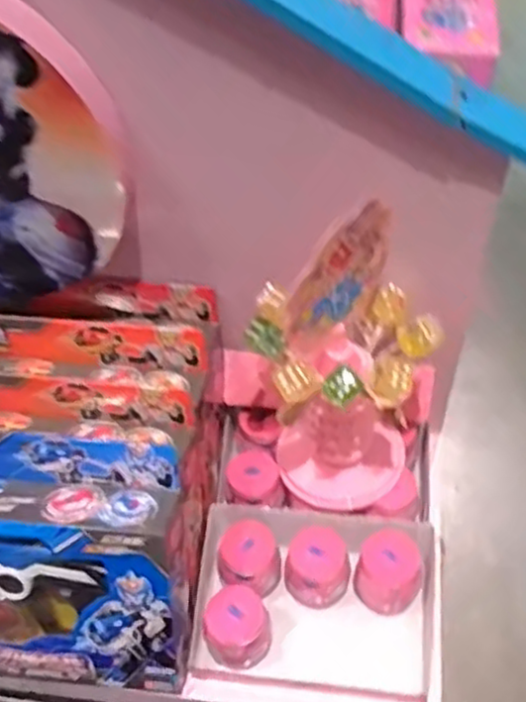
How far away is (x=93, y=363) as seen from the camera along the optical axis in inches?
28.73

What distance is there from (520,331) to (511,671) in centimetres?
108.5

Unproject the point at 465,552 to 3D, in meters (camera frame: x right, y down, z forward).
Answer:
(0.509, 0.520, 1.784)

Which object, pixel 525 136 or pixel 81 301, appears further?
pixel 81 301

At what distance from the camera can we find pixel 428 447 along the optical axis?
0.834m

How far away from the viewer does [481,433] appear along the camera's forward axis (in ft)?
7.012

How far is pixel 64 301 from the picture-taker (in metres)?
0.755

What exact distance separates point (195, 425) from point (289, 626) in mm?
243

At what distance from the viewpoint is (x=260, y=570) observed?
701mm

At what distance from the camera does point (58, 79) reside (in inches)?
21.08

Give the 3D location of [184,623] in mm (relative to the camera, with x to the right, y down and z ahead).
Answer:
(-75, 265, 674)

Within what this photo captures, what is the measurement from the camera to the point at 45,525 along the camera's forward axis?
0.588 meters

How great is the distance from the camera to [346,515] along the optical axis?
2.407 ft

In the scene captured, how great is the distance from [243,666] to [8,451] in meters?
0.307

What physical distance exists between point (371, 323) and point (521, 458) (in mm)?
1607

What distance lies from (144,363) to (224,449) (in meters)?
0.164

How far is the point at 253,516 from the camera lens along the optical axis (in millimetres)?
732

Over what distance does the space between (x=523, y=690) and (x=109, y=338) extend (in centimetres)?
140.5

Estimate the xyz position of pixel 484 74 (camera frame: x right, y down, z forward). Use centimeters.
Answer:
(16.6, -20.1, 56.6)
